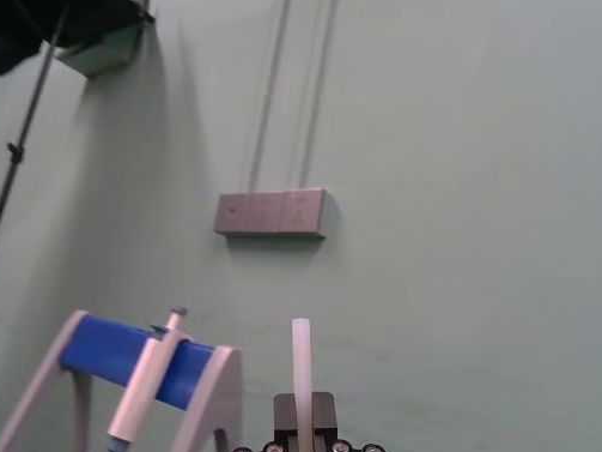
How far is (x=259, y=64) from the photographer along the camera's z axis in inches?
45.17

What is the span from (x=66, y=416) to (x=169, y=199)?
2.067 ft

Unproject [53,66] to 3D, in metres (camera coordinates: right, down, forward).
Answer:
(-0.970, -0.625, 1.798)

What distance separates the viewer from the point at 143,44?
1471mm

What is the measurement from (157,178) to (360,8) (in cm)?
64.6

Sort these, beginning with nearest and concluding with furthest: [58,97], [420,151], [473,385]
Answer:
[473,385], [420,151], [58,97]

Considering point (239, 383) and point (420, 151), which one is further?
point (420, 151)

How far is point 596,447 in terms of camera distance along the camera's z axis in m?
0.603

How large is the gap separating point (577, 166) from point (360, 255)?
360mm

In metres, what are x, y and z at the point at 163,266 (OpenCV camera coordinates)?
(-0.334, 0.099, 1.127)

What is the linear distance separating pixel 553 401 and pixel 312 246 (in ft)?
1.515

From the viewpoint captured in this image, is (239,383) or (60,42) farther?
(60,42)

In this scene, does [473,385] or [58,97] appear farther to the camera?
[58,97]

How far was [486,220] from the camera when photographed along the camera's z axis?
75.9cm

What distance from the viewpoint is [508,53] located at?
82.2 centimetres

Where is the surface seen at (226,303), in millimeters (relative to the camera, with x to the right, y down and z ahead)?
(-157, 164, 985)

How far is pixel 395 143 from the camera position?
2.901 feet

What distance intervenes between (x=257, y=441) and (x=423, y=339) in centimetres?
36.0

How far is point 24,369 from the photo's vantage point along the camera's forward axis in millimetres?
1329

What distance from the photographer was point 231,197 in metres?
1.016

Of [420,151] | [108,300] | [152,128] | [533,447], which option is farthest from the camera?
[152,128]

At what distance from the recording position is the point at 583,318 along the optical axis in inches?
25.69

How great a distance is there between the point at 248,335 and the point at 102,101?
101.2cm
